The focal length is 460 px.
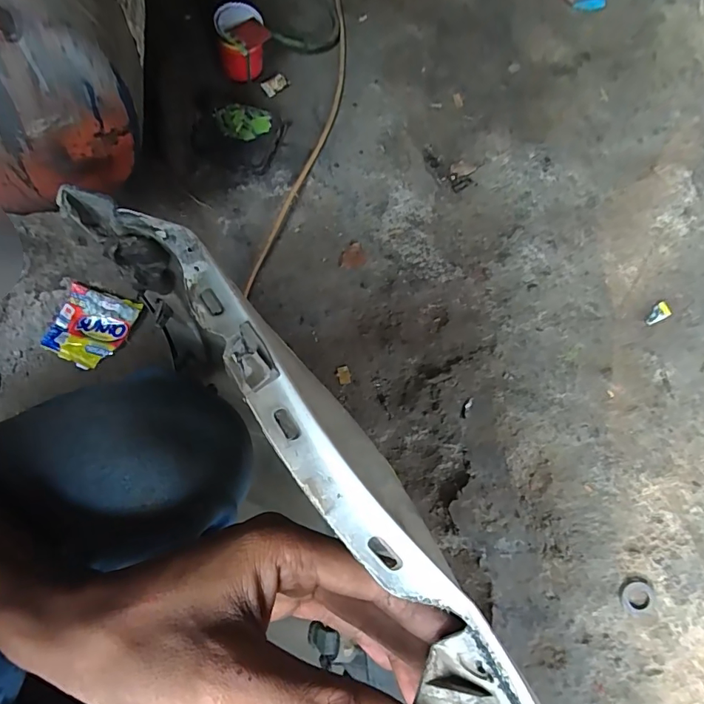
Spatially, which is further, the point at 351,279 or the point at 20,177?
the point at 351,279

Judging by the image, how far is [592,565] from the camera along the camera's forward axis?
2.120ft

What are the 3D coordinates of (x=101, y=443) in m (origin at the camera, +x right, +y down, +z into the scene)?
(-0.131, 0.048, 0.222)

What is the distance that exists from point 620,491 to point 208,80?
2.841 feet

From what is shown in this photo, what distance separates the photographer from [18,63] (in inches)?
13.60

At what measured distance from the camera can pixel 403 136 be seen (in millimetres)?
809

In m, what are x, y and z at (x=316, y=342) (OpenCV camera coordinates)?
(-0.059, -0.011, 0.705)

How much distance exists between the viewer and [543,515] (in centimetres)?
65.8

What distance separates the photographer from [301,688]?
0.134 metres

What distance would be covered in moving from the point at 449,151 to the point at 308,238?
28.4 centimetres

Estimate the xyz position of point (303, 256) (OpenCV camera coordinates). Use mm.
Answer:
(-83, -144, 743)

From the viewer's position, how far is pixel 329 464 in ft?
0.505

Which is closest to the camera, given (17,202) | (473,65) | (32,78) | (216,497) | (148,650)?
(148,650)

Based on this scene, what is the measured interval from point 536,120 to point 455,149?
0.150 metres

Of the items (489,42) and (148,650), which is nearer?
(148,650)

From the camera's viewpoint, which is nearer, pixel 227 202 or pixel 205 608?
pixel 205 608

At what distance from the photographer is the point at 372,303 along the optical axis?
2.402ft

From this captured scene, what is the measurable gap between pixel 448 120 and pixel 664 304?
457 millimetres

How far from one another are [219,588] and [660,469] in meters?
0.739

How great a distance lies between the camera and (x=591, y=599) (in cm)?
62.8

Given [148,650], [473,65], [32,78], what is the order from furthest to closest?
[473,65], [32,78], [148,650]

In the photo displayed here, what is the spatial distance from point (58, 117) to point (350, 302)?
435mm

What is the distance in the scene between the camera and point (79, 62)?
370mm
